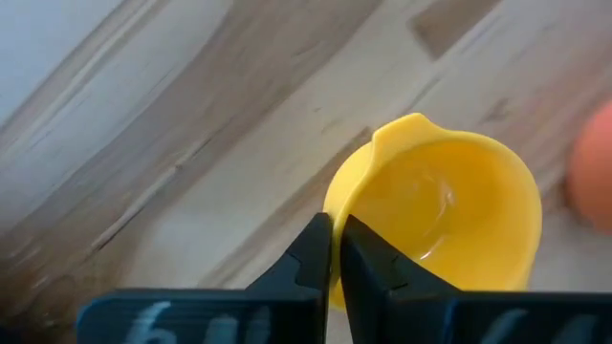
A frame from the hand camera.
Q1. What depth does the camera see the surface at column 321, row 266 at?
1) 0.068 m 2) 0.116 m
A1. 1

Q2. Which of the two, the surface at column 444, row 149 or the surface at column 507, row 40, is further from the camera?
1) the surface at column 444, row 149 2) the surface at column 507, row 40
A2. 2

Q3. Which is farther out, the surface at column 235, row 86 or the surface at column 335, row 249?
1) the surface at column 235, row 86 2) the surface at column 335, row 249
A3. 1

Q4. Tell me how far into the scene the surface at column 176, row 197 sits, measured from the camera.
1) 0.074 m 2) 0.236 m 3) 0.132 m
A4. 3

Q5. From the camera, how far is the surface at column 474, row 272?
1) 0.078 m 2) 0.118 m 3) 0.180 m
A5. 2

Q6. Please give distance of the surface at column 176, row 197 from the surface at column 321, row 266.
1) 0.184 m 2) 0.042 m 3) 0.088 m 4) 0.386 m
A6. 3

